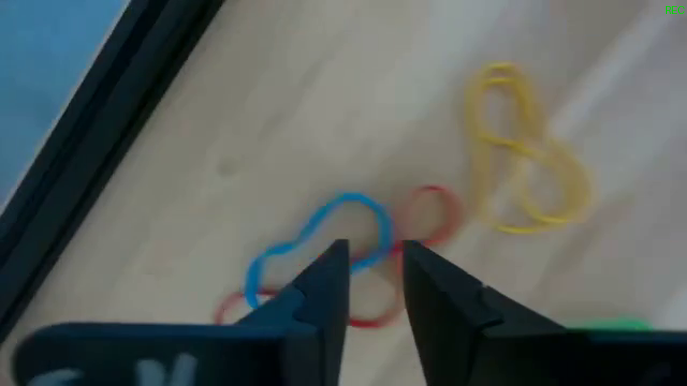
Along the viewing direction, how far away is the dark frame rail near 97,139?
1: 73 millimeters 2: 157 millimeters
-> 2
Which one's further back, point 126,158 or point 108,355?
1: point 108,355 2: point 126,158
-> 2
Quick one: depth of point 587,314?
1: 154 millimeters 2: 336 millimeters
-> 1
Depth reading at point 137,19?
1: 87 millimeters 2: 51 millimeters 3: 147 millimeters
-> 3
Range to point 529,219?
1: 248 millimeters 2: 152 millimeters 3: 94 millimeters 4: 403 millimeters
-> 2
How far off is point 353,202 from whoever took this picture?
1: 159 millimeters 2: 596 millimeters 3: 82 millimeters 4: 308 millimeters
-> 1
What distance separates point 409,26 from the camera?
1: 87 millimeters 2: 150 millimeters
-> 2
